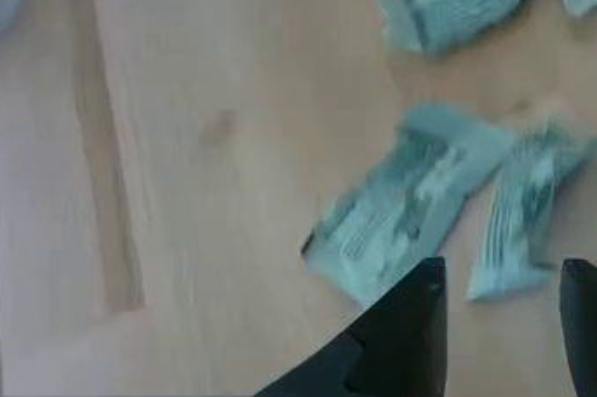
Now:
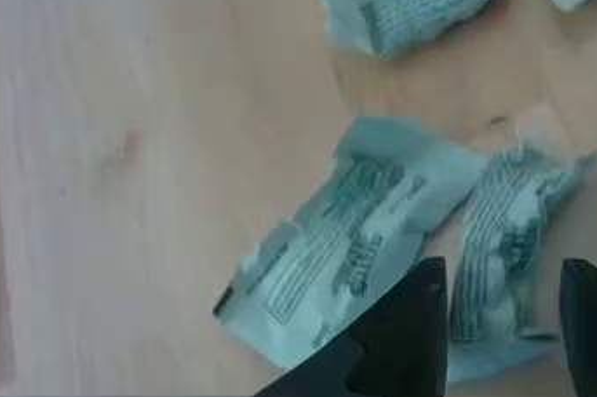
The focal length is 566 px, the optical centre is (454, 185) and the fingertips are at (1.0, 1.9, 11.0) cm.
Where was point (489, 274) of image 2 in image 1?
[512, 219]
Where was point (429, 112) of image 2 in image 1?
[467, 98]
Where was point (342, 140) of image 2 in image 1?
[398, 121]
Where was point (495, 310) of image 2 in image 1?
[519, 248]
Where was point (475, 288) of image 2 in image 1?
[504, 232]
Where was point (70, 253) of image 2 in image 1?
[182, 207]
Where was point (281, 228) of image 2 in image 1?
[351, 189]
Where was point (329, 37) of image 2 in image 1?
[386, 39]
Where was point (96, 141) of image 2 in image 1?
[196, 120]
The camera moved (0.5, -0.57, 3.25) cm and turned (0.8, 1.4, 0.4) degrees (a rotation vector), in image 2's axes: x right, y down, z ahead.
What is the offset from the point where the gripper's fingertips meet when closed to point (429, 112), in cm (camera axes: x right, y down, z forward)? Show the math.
Match in image 1: (467, 98)
Lens distortion: small
Without the rotation = (467, 98) rotated by (-0.8, -1.4, -0.4) degrees = (453, 106)
Shift in x = 453 − 429 = 24 px
Pixels from centre = 453 − 454 = -1 px
Depth = (focal length × move right − pixels from centre × move ahead) / shift = (566 × 0.5 − (-1) × 3.25) / 24 = (283 − (-3.25)) / 24 = 286.25 / 24 = 11.9 cm
Right of the camera = (x − centre x) × depth / focal length = (429 − 454) × 11.9 / 566 = -0.5 cm
Down from the camera = (y − centre y) × depth / focal length = (112 − 185) × 11.9 / 566 = -1.5 cm
From the fingertips = (right, down, depth) − fingertips = (-0.5, -1.5, 11.9) − (1.0, 1.9, 11.0) = (-1.5, -3.4, 0.9) cm
Would closing now pinch that exact spot? no
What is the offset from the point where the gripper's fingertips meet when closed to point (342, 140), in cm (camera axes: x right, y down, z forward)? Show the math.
Match in image 1: (398, 121)
Lens distortion: small
Without the rotation = (398, 121) rotated by (-0.8, -1.4, -0.4) degrees = (384, 129)
Shift in x = 384 − 342 = 42 px
Pixels from centre = 384 − 454 = -70 px
Depth = (focal length × move right − pixels from centre × move ahead) / shift = (566 × 0.5 − (-70) × 3.25) / 42 = (283 − (-227.5)) / 42 = 510.5 / 42 = 12.2 cm
Right of the camera = (x − centre x) × depth / focal length = (342 − 454) × 12.2 / 566 = -2.4 cm
Down from the camera = (y − centre y) × depth / focal length = (140 − 185) × 12.2 / 566 = -1.0 cm
From the fingertips = (right, down, depth) − fingertips = (-2.4, -1.0, 12.2) − (1.0, 1.9, 11.0) = (-3.4, -2.9, 1.2) cm
Would closing now pinch that exact spot? no
